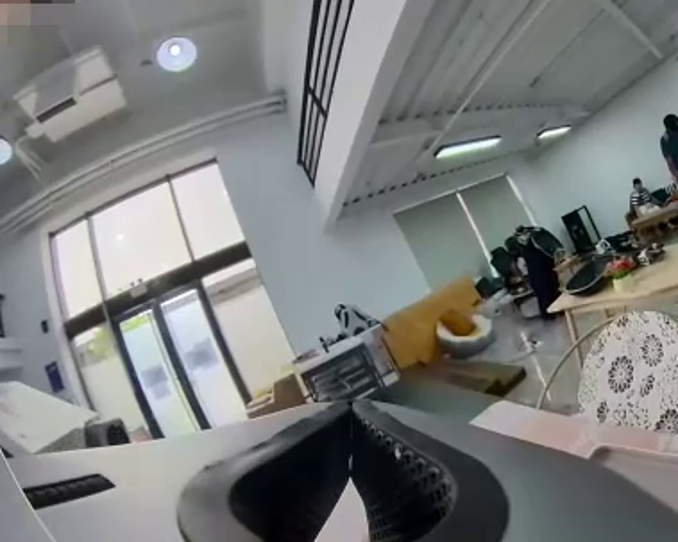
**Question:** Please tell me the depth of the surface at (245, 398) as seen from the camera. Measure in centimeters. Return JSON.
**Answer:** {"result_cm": 348.0}

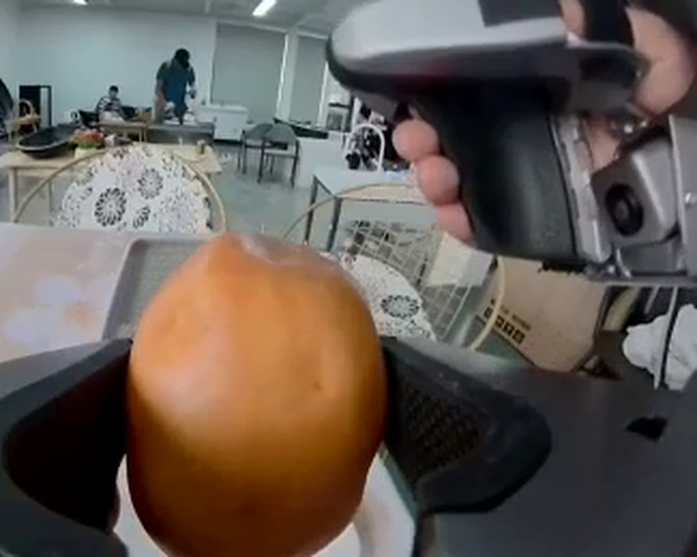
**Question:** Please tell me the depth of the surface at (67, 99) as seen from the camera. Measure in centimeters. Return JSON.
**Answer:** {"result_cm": 343.2}

